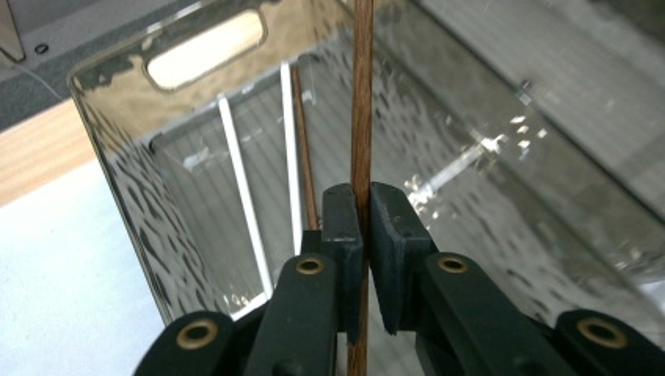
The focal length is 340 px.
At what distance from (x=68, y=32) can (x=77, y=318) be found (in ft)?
4.98

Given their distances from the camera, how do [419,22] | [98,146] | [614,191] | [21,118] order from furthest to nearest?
[21,118]
[419,22]
[98,146]
[614,191]

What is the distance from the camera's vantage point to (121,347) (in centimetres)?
20.1

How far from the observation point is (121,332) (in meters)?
0.20

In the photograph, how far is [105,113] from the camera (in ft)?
0.68

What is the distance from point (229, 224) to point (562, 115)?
0.24 meters

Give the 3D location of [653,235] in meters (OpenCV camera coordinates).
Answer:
(0.131, 0.019, 0.138)

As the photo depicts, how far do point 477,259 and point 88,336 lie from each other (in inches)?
9.42

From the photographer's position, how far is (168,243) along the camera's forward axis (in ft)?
0.59

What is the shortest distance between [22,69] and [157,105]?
1432mm

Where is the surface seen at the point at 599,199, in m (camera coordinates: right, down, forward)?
(0.120, 0.005, 0.151)

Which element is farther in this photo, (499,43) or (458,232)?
(499,43)

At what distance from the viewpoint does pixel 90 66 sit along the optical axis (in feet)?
0.64

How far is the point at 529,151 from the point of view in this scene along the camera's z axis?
0.571ft

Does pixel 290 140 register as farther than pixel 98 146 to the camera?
Yes

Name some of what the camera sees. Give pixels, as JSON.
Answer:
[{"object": "wooden chopstick", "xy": [361, 118]}]

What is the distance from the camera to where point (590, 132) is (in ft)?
0.76

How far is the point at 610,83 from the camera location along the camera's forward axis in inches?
9.67
